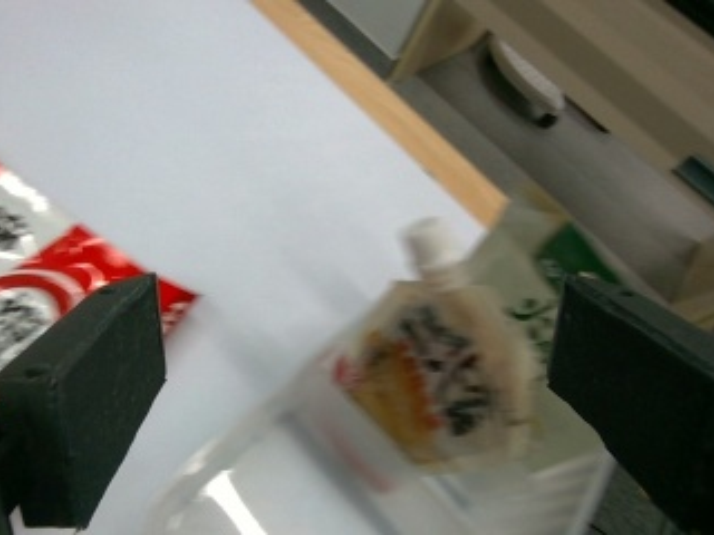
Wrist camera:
1. Which sits in front relative to the camera, the surface at (253, 76) or the surface at (375, 513)?
[a] the surface at (375, 513)
[b] the surface at (253, 76)
[a]
2. Can you tell how far the surface at (677, 114) is from the camera?
[a] 262 centimetres
[b] 123 centimetres
[b]
3. What depth would a depth sensor at the camera report for the surface at (275, 337)?
[a] 32 centimetres
[b] 19 centimetres
[a]
4. closer to camera: the surface at (605, 134) or the surface at (534, 315)?
[a] the surface at (605, 134)
[b] the surface at (534, 315)
[b]
5. From this vantage point, how far off is the surface at (525, 366)?
[a] 13 centimetres
[b] 39 centimetres
[c] 27 centimetres
[d] 19 centimetres
[d]
6. How long would a straight line from the surface at (253, 76) to the surface at (677, 114) be?
[a] 215 centimetres
[b] 118 centimetres
[b]
7. The surface at (525, 366) and the surface at (605, 134): distance?
[a] 331 centimetres
[b] 211 centimetres
[b]
